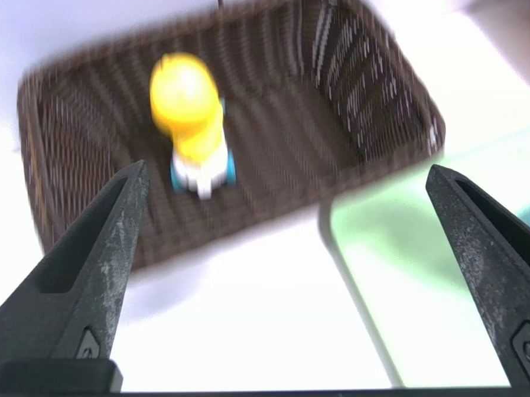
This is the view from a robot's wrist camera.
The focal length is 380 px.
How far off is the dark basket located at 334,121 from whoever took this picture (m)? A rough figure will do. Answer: 0.39 meters.
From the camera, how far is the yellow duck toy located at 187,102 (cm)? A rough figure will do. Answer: 27 centimeters.
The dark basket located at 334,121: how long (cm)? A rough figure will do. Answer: 30 centimeters.
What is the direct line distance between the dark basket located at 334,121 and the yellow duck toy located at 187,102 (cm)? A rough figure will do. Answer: 17 centimeters.
